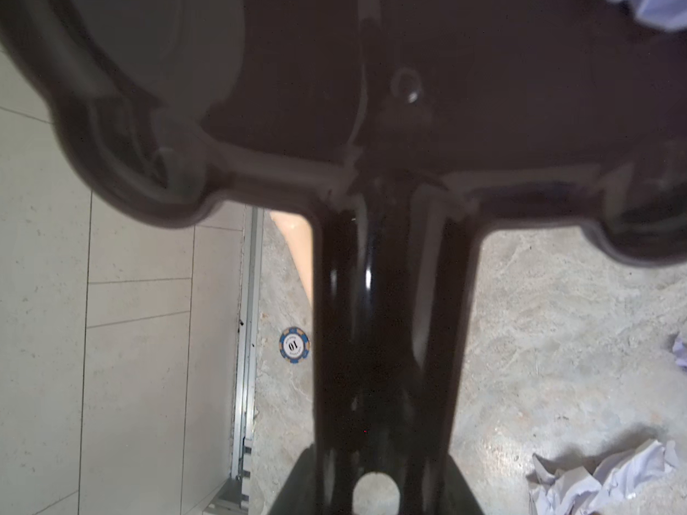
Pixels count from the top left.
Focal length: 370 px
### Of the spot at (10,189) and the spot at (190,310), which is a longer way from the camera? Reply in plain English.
Between the spot at (10,189) and the spot at (190,310), the more distant from the lens is the spot at (190,310).

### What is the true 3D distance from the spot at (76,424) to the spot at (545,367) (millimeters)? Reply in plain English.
The straight-line distance between the spot at (76,424) and the spot at (545,367) is 441 millimetres.

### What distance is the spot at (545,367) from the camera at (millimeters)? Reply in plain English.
The z-distance from the camera to the spot at (545,367) is 356 millimetres.

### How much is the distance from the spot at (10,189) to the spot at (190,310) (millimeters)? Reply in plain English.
The distance from the spot at (10,189) to the spot at (190,310) is 208 millimetres.

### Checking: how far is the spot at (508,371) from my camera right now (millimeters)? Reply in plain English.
From the lens, the spot at (508,371) is about 368 millimetres away.

